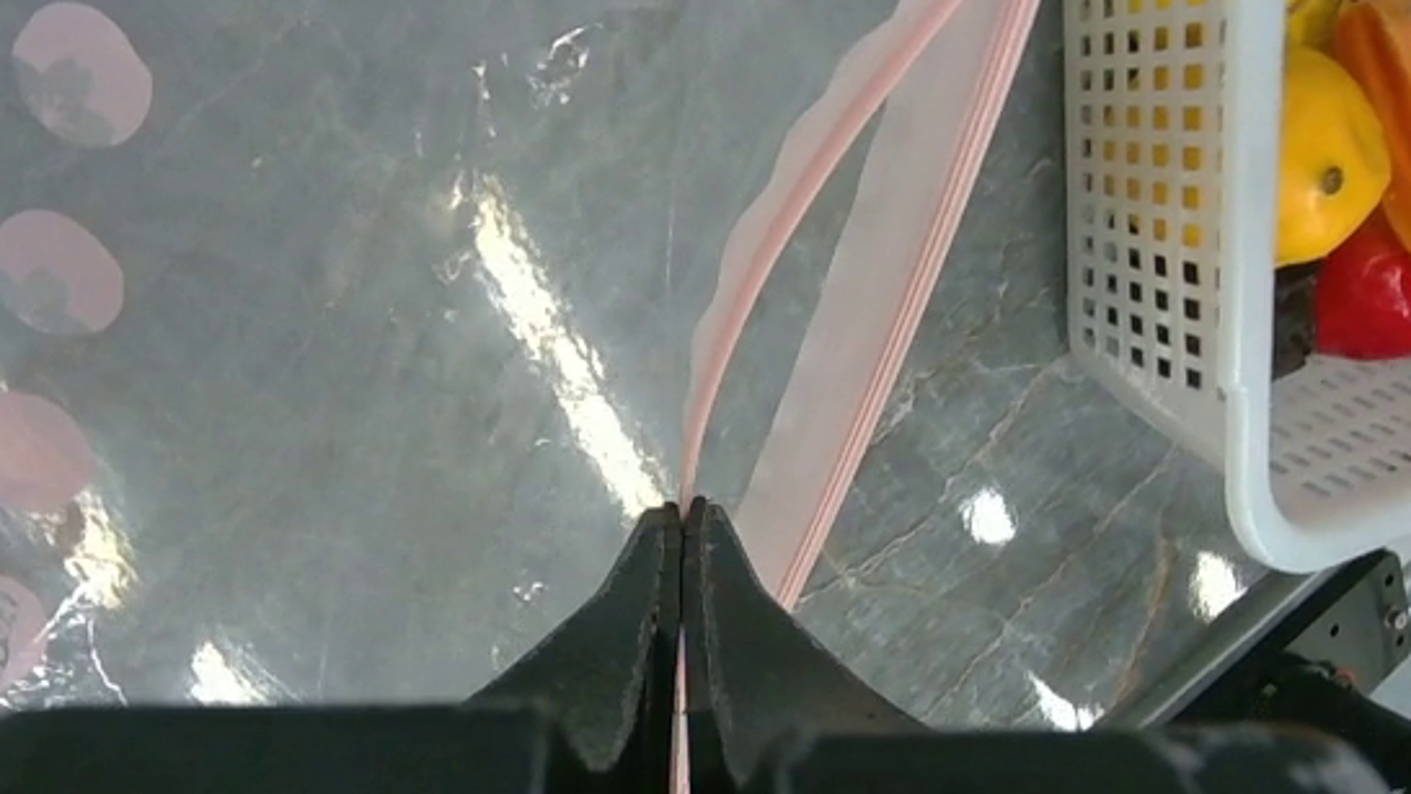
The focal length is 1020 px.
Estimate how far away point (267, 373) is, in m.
0.254
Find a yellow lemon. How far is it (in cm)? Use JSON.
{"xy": [1316, 159], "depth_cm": 25.9}
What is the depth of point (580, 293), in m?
0.284
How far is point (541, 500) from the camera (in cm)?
29.3
